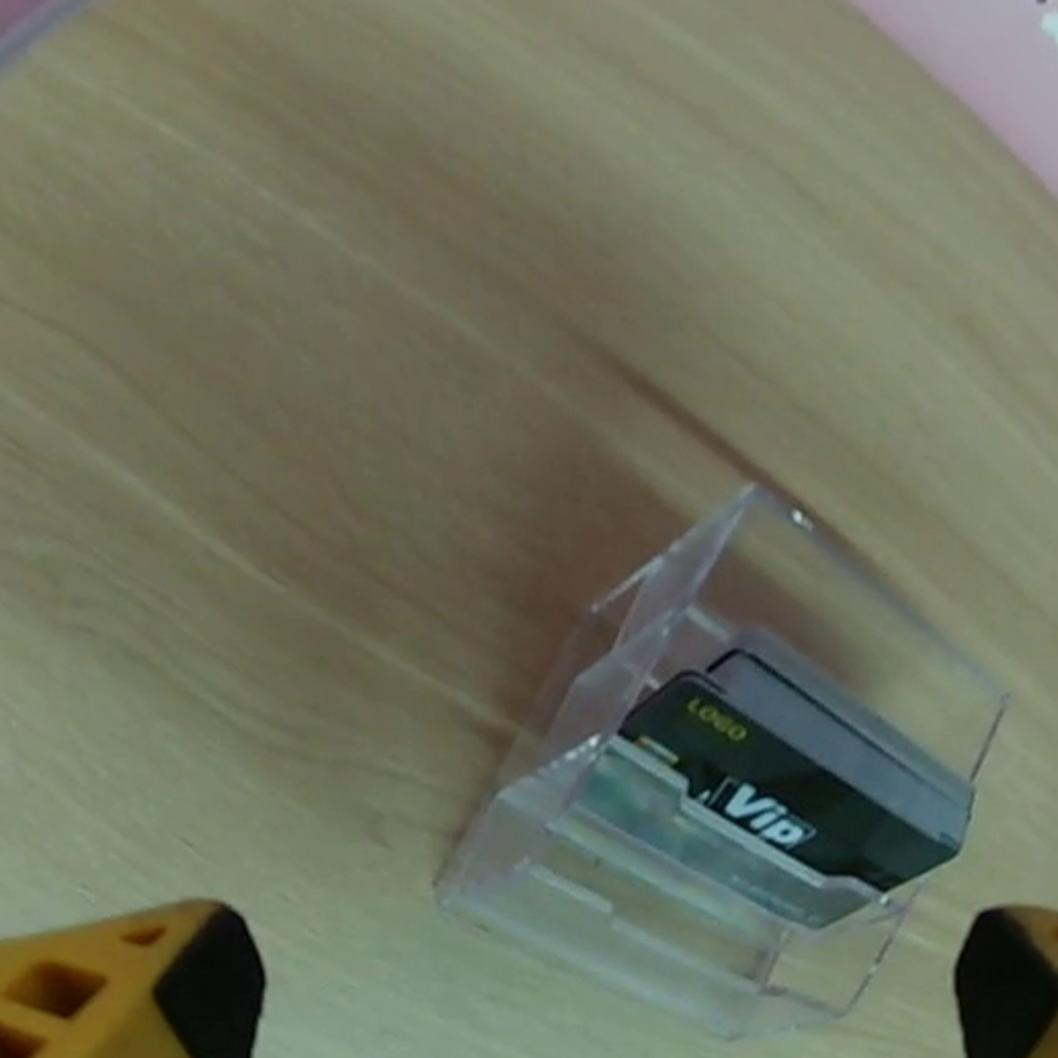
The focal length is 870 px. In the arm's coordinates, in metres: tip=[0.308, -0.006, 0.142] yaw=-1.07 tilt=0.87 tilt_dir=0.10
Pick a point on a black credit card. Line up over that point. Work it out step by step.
Black credit card: at (743, 771)
Going straight down, the gripper lands at: (386, 870)
Gap right in the picture ~ 0.071 m
Gap up in the picture ~ 0.026 m
Picture right, in the arm's axes = (cos(yaw), sin(yaw)) = (cos(-1.07), sin(-1.07)) = (0.480, -0.877)
Picture up, in the arm's axes = (-sin(yaw), cos(yaw)) = (0.877, 0.480)
Move = gap right * picture right + gap up * picture up = 0.071 * (0.480, -0.877) + 0.026 * (0.877, 0.480) = (0.057, -0.050) m
New position = tip + move = (0.308, -0.006) + (0.057, -0.050) = (0.365, -0.056) m
Distance to move = sqrt(0.057**2 + (-0.050)**2) = 0.076 m
Lined up already (within 0.02 m)? 0.076 >= 0.02, so no
